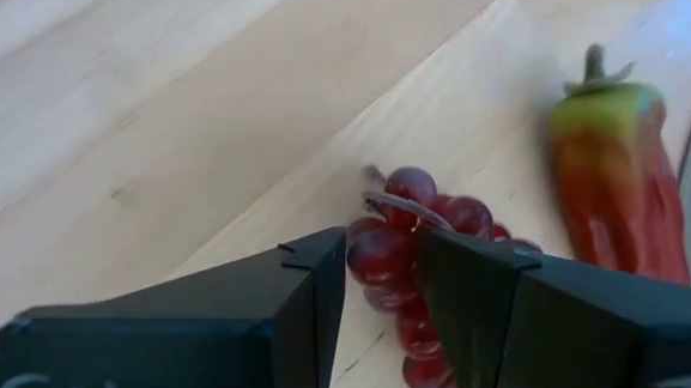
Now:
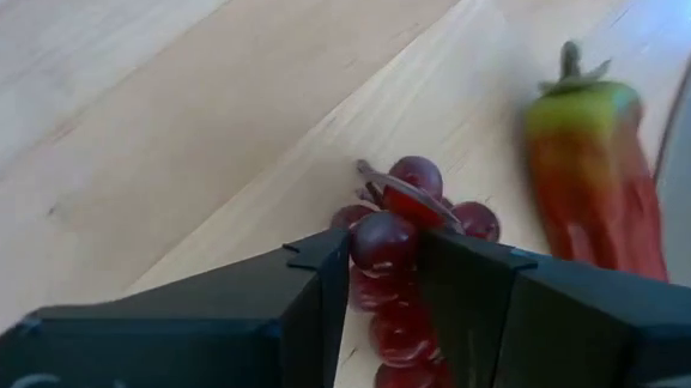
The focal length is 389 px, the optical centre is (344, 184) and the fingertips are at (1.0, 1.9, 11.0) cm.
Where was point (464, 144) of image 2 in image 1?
[488, 145]
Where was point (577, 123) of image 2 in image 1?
[600, 124]
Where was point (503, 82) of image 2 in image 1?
[528, 85]
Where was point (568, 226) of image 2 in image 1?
[590, 223]
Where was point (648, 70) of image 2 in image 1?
[673, 73]
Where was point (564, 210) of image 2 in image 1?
[586, 207]
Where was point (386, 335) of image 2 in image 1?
[409, 330]
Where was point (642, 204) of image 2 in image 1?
[664, 202]
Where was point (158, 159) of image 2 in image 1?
[203, 154]
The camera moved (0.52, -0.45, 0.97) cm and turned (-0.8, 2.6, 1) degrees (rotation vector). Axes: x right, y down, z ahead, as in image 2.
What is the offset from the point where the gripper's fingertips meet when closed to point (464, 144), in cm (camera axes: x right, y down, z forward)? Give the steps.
Match in image 1: (488, 145)
Lens distortion: small
Without the rotation = (488, 145) rotated by (0.8, -2.6, -1) degrees = (468, 138)
Disparity in y = 138 - 144 = -6 px, too small to triangulate
Depth by eye ~ 15.9 cm
Right of the camera = (x - centre x) * depth / focal length = (464 - 344) * 15.9 / 389 = 4.9 cm
Down from the camera = (y - centre y) * depth / focal length = (144 - 184) * 15.9 / 389 = -1.6 cm
Offset = (right, down, depth) - fingertips = (4.9, -1.6, 15.9) - (1.0, 1.9, 11.0) = (3.9, -3.5, 4.9) cm
Between the fingers? no
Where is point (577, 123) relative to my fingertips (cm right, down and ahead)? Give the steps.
Match in image 1: (600, 124)
Lens distortion: small
Without the rotation = (600, 124) rotated by (0.8, -2.6, -1) degrees = (575, 116)
Disparity in y = 116 - 123 = -7 px, too small to triangulate
Depth by eye ~ 14.1 cm
Right of the camera = (x - centre x) * depth / focal length = (577 - 344) * 14.1 / 389 = 8.4 cm
Down from the camera = (y - centre y) * depth / focal length = (123 - 184) * 14.1 / 389 = -2.2 cm
Offset = (right, down, depth) - fingertips = (8.4, -2.2, 14.1) - (1.0, 1.9, 11.0) = (7.4, -4.1, 3.1) cm
Between the fingers? no
